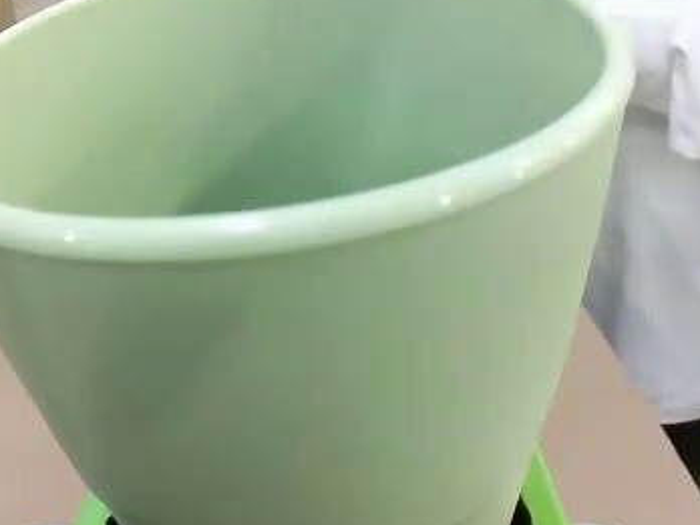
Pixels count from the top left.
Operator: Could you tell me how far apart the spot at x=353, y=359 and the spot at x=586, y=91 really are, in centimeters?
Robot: 4.3 cm
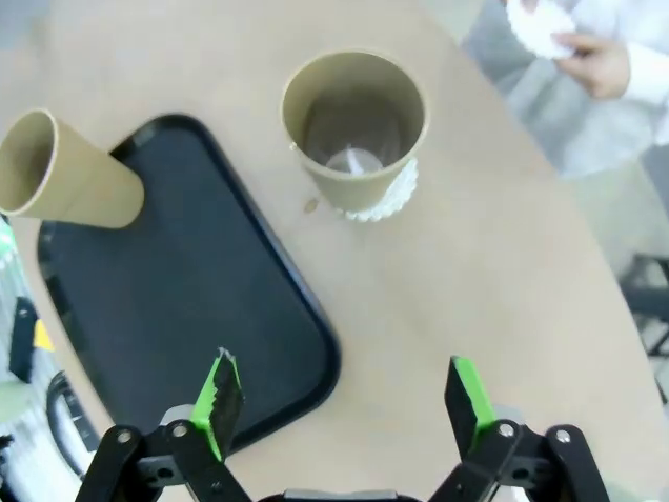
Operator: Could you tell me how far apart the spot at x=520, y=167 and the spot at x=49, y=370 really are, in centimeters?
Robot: 75.0 cm
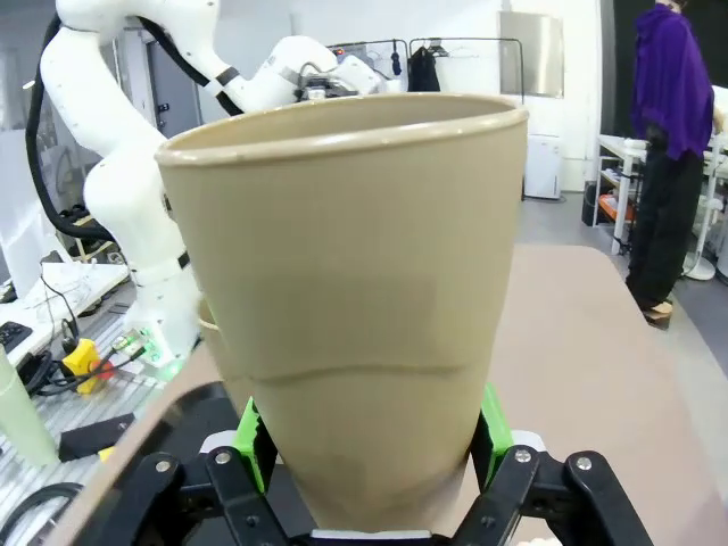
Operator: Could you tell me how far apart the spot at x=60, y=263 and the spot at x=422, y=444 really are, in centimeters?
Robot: 129.5 cm
